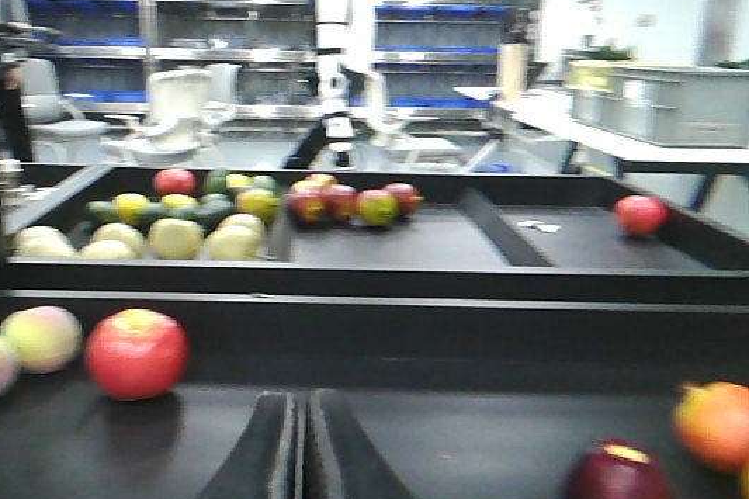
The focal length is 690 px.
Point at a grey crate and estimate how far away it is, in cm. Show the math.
Pixel: (669, 106)
Edge pixels: (679, 144), (680, 69)
Apparent size = √((680 - 679)² + (144 - 69)²) = 75 px
Real size ≈ 22.7 cm
Distance = focal length · real size / apparent size = 690 · 22.7 / 75 = 208.8 cm
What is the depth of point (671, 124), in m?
2.090
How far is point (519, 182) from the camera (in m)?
1.615
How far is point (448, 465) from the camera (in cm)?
63.5
